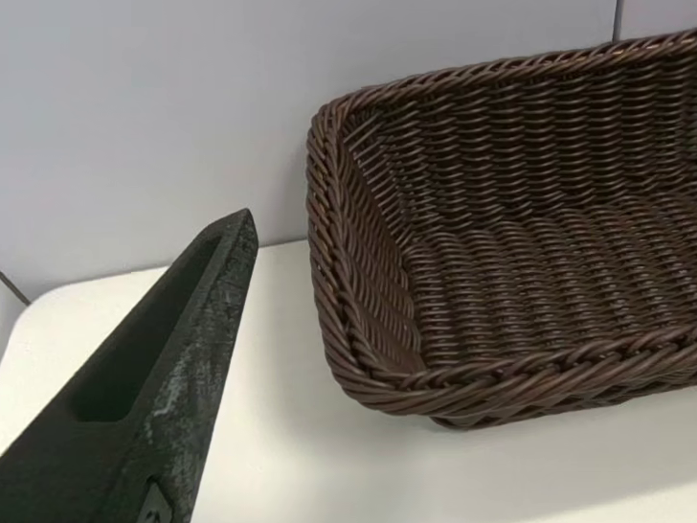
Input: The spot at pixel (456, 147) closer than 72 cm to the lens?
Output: yes
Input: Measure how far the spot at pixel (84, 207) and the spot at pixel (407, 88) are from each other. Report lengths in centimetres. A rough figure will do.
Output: approximately 22 cm
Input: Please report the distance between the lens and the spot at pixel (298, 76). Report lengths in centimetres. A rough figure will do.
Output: approximately 35 cm
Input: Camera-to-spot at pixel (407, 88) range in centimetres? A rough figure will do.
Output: approximately 34 cm
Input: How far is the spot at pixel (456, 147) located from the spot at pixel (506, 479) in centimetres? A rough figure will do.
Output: approximately 18 cm
